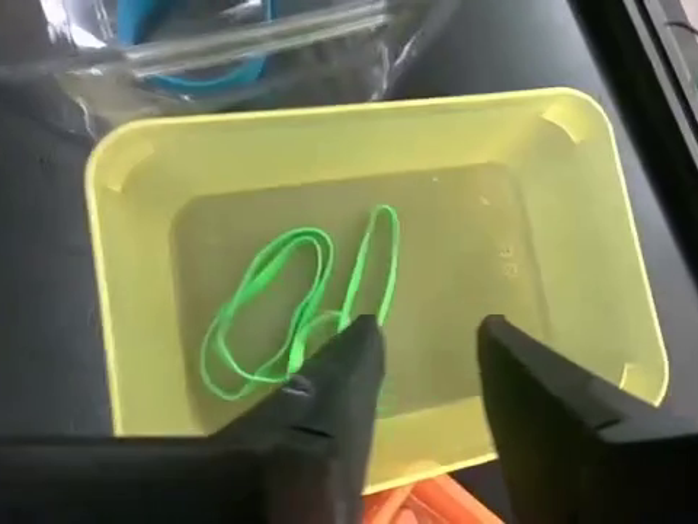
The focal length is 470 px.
i need the depth for point (659, 67)
I need it in cm. No need to be exact. Digits only.
Answer: 25
i need the depth for point (298, 77)
I need it in cm. No need to be exact. Digits only.
Answer: 24
i need the depth for point (108, 58)
I need it in cm. No need to be exact. Digits only.
Answer: 23
i need the depth for point (118, 41)
I need it in cm. No need to be exact. Digits only.
Answer: 23
i need the depth for point (332, 90)
I need it in cm. No need to be exact. Digits only.
Answer: 24
i need the depth for point (570, 173)
I need it in cm. No need to be exact. Digits only.
Answer: 19
Camera distance of point (79, 169)? I need it in cm. No need to be exact. Digits only.
Answer: 22
How long would a straight line from point (79, 169) to point (118, 41) be? I need it in cm. No need to be exact. Digits only.
Answer: 6
